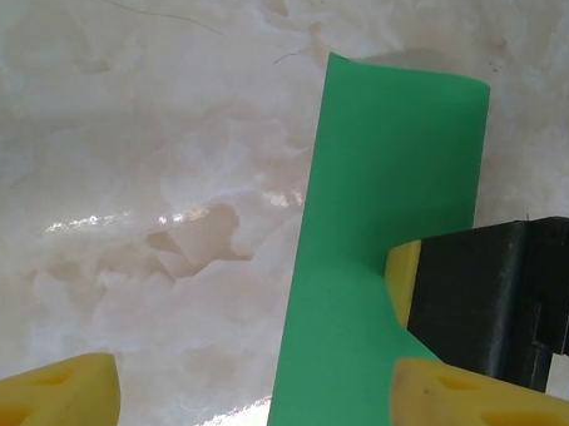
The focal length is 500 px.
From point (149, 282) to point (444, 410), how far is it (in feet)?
0.446

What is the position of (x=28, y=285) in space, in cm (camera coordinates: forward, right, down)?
(16.5, -8.8, 2.5)

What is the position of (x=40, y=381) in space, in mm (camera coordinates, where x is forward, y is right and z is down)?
(77, -39, 27)

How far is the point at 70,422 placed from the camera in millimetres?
70

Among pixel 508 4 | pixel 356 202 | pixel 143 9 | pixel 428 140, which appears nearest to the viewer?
pixel 143 9

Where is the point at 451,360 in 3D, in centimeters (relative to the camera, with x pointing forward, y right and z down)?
(16.7, 5.5, 4.8)

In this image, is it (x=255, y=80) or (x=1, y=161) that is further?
(x=255, y=80)

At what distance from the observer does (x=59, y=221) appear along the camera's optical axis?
6.68 inches

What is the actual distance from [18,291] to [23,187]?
0.117ft

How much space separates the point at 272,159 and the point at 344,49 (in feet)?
0.220

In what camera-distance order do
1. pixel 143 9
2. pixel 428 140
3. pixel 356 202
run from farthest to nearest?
pixel 428 140, pixel 356 202, pixel 143 9

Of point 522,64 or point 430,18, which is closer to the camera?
point 430,18

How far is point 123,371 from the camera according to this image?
182mm

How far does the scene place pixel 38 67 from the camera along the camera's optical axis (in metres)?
0.165

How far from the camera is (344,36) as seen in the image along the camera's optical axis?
9.23 inches

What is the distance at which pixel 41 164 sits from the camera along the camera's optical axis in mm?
166

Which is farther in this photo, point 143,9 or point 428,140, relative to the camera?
point 428,140

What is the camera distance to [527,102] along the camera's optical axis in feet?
1.011

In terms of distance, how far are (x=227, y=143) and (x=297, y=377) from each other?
0.355ft

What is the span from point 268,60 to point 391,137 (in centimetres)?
7.7

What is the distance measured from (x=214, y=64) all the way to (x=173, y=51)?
0.059 ft

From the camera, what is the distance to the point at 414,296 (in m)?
0.180

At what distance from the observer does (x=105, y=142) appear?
6.99 inches
